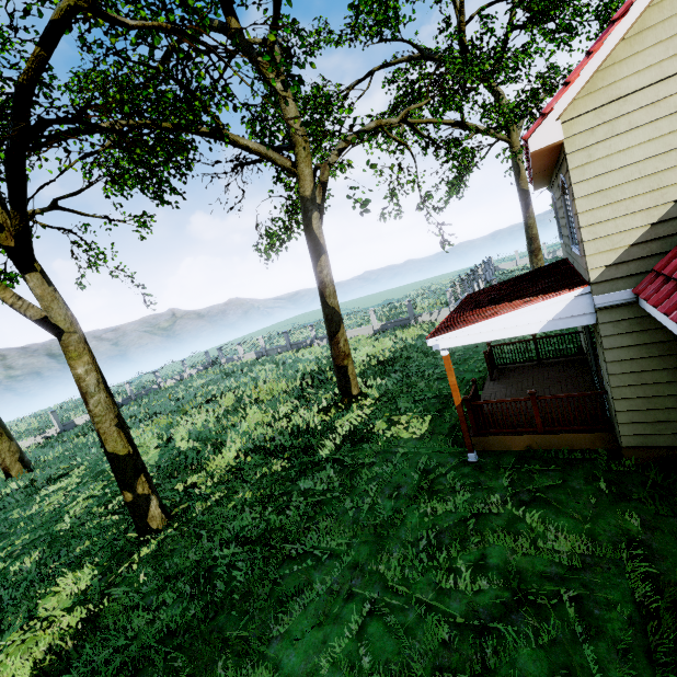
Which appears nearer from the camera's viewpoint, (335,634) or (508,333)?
(335,634)

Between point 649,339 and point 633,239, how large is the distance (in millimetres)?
1751

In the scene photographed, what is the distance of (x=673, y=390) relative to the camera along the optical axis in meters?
6.11

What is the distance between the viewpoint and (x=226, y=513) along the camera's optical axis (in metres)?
9.13

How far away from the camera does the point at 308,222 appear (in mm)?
13628

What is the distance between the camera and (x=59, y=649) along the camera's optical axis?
641cm

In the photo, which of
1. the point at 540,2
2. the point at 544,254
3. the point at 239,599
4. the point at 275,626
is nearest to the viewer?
the point at 275,626

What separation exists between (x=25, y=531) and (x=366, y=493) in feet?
41.2

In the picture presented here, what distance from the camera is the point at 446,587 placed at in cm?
542

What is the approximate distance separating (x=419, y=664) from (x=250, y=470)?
8029 mm

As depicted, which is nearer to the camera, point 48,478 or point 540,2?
point 48,478

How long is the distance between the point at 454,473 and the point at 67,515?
1337 cm

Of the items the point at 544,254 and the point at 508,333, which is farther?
the point at 544,254

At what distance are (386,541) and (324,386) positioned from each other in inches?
450

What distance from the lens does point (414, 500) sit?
7538 mm

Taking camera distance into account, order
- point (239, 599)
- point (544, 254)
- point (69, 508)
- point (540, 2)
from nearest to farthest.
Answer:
point (239, 599) → point (69, 508) → point (540, 2) → point (544, 254)

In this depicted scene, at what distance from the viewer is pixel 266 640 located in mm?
5457

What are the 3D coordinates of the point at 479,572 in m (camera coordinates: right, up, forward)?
(2.23, -3.70, 5.50)

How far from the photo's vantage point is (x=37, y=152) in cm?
1122

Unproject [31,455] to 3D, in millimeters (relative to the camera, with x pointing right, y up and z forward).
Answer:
(-20536, -7829, 23516)

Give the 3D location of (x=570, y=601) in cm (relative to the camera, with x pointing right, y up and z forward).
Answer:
(312, -355, 467)

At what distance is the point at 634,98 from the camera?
5.36 m

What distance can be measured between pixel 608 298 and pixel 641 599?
4.47m
